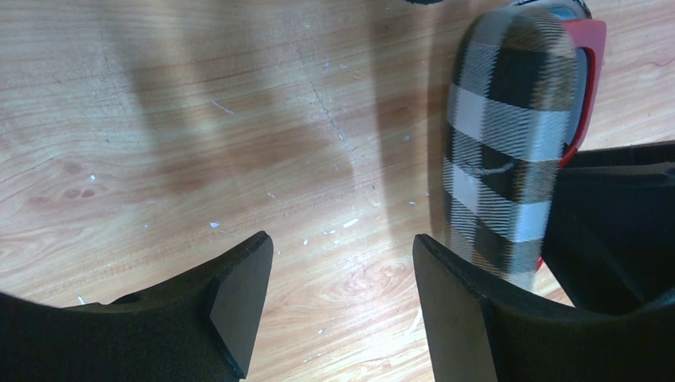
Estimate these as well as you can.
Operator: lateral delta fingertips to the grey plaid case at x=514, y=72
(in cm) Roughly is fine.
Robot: right: 6 centimeters
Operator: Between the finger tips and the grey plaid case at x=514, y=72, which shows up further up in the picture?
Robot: the grey plaid case at x=514, y=72
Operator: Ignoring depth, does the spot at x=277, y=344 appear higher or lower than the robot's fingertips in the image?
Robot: lower
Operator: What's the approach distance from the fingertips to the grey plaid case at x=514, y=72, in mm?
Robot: 34 millimeters
